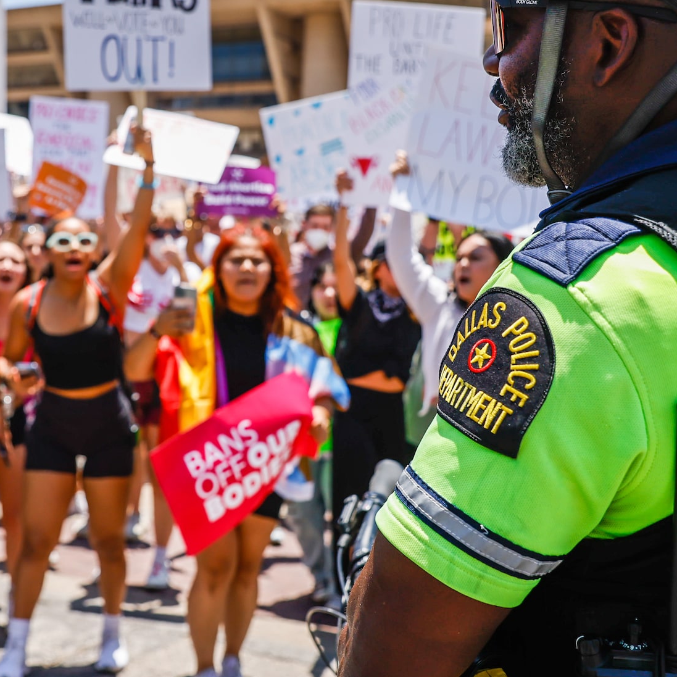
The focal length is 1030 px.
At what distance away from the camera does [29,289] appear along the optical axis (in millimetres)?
5572

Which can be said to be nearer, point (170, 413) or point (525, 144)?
point (525, 144)

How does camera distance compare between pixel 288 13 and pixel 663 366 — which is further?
pixel 288 13

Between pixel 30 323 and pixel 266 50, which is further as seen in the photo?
pixel 266 50

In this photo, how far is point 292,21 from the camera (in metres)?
39.8

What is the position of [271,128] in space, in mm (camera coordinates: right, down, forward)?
(-543, -1702, 8349)

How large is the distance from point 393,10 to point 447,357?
23.5ft

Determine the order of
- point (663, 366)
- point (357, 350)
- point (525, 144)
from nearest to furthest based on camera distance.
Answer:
point (663, 366) < point (525, 144) < point (357, 350)

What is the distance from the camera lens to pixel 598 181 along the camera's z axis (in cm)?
129

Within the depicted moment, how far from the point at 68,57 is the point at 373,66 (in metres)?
2.76

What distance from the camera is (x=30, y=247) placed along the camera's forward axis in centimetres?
780

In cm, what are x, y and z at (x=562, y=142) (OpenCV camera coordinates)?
(31, -27, 141)

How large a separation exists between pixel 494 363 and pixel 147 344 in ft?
11.8

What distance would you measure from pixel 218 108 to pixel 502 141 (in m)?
37.3

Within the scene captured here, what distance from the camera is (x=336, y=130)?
8051 millimetres

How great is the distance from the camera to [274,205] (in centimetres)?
1030

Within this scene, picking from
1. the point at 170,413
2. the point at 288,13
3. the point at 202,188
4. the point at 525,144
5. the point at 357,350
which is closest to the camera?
the point at 525,144

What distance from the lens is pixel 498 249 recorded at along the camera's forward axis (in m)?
5.12

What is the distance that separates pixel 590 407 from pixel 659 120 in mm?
465

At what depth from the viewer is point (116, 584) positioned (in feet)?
16.5

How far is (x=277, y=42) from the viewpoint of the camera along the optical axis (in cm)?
3839

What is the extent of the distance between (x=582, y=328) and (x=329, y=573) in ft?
17.9

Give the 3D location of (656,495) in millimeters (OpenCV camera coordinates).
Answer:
(352, 174, 1127)
